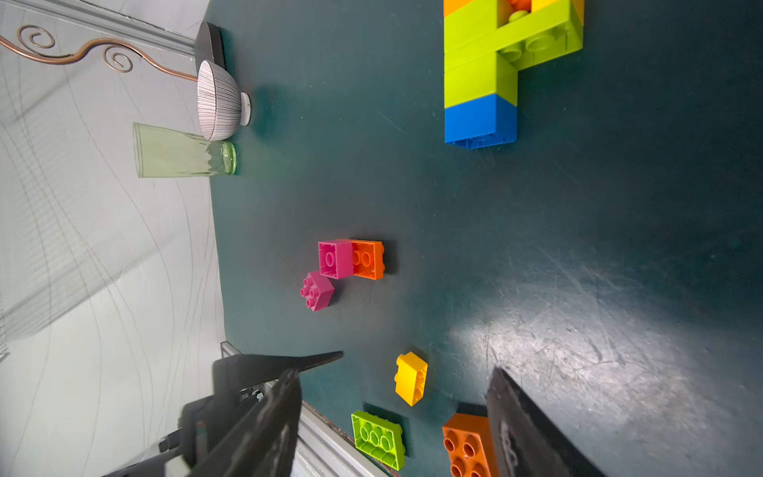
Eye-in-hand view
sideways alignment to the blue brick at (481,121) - 0.049 m to the right
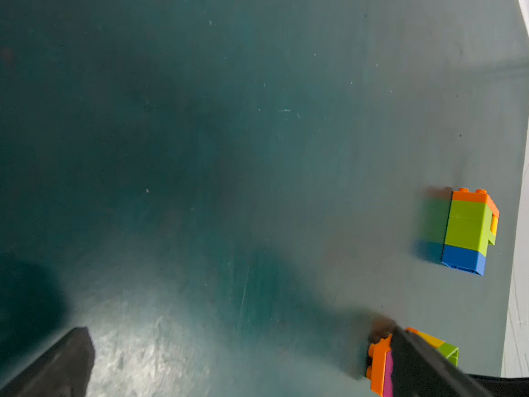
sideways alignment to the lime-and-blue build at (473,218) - 0.236 m to the right
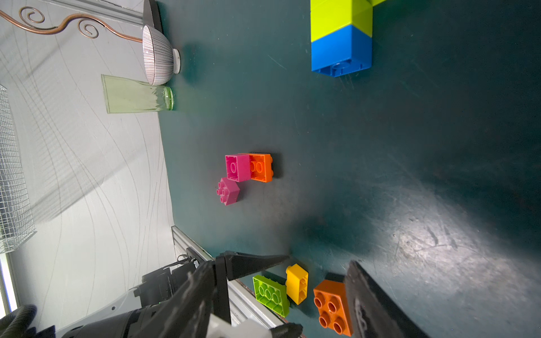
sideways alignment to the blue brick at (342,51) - 0.043 m to the right
